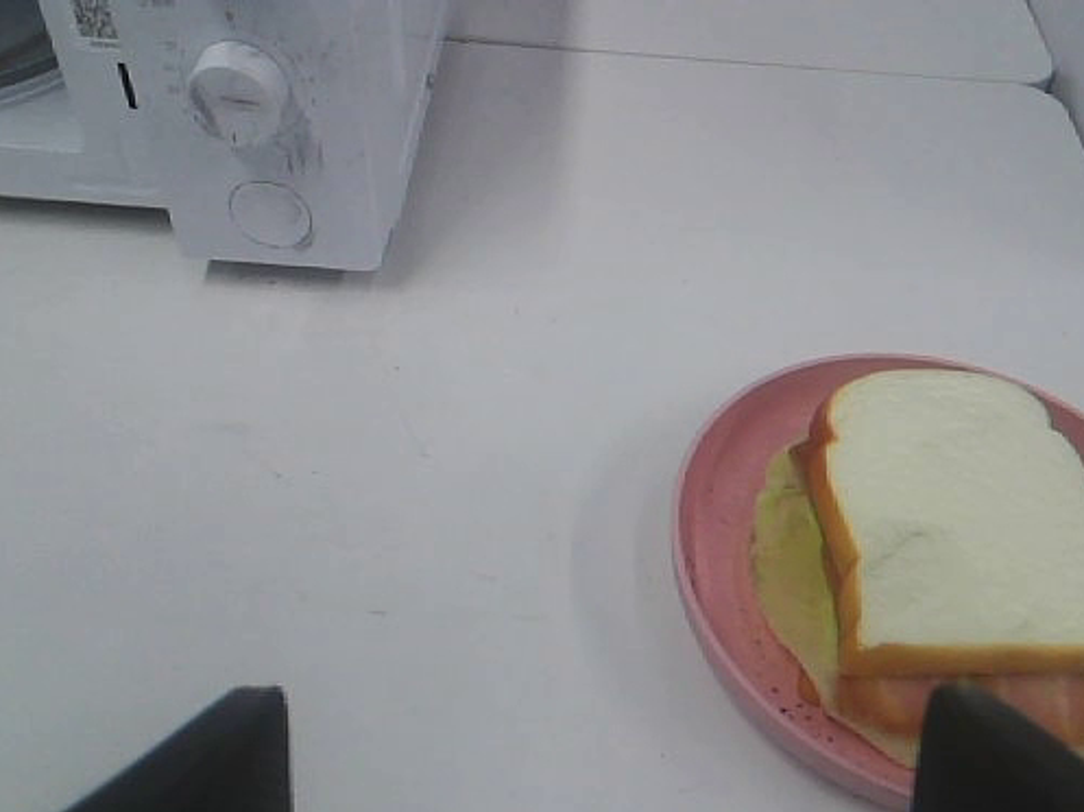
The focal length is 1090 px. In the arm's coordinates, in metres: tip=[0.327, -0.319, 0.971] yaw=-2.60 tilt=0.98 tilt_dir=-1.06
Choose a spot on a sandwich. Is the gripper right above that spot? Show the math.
Sandwich: at (969, 546)
Going straight down, the gripper lands: below the picture
Error right in the picture ≈ 0.146 m
Error up in the picture ≈ 0.162 m
Picture right, in the arm's axes = (cos(yaw), sin(yaw)) = (cos(-2.60), sin(-2.60)) = (-0.857, -0.516)
Picture up, in the arm's axes = (-sin(yaw), cos(yaw)) = (0.516, -0.857)
Move = error right × picture right + error up × picture up = 0.146 × (-0.857, -0.516) + 0.162 × (0.516, -0.857) = (-0.042, -0.214) m
Target = tip + move = (0.327, -0.319) + (-0.042, -0.214) = (0.285, -0.533) m
Distance to move = √((-0.042)² + (-0.214)²) = 0.218 m
Lined up (within 0.02 m)? 0.218 ≥ 0.02, so no
